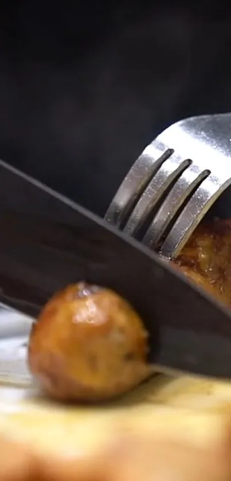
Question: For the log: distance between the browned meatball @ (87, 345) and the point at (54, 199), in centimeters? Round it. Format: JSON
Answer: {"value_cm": 3}

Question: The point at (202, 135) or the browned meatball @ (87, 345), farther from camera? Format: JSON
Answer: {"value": "point at (202, 135)"}

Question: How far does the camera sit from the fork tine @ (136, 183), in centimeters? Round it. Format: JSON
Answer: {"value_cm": 28}

